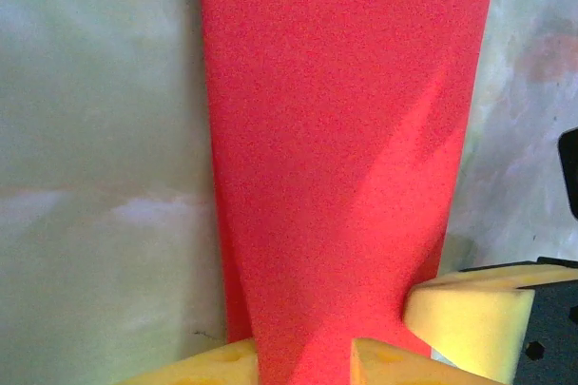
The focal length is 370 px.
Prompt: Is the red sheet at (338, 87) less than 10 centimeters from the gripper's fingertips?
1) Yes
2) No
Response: 1) Yes

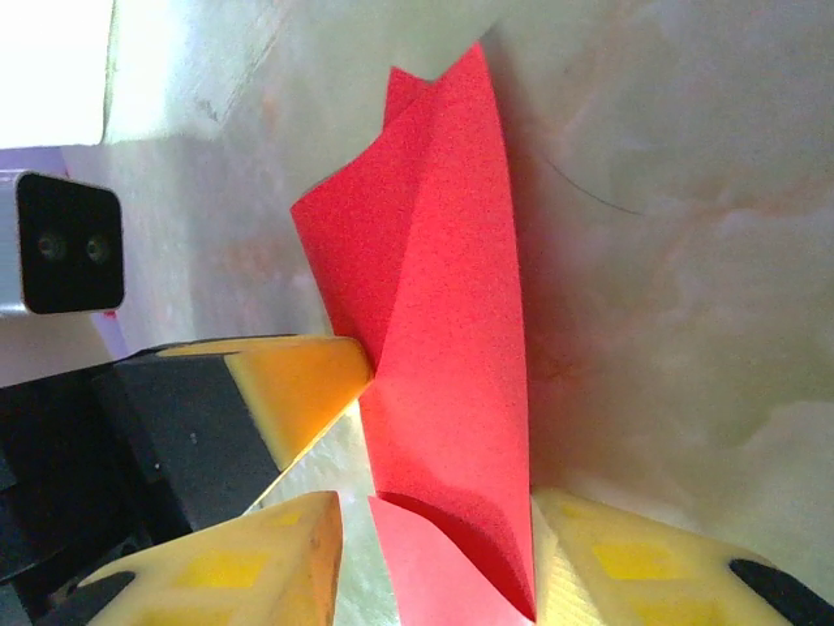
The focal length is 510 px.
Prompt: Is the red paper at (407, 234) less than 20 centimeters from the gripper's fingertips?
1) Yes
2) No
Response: 1) Yes

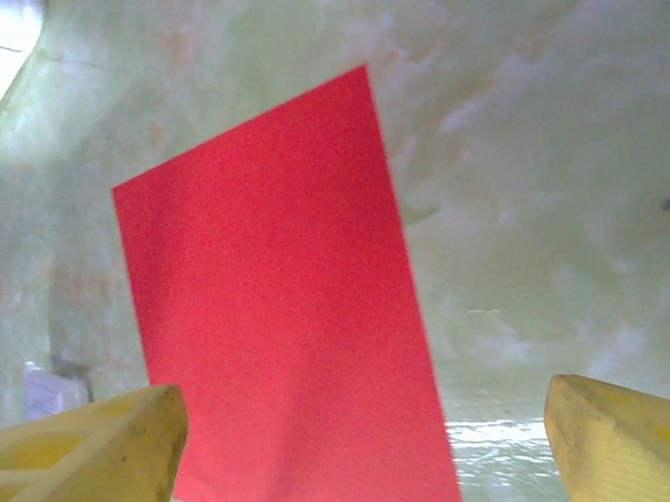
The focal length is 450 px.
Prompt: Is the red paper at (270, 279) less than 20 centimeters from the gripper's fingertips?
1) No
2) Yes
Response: 2) Yes

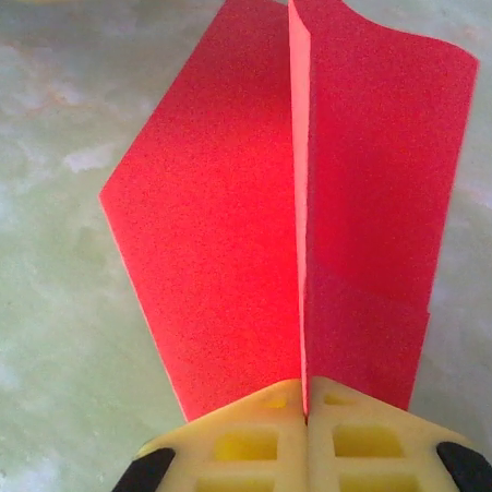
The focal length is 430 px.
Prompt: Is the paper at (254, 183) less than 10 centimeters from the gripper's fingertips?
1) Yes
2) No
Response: 1) Yes

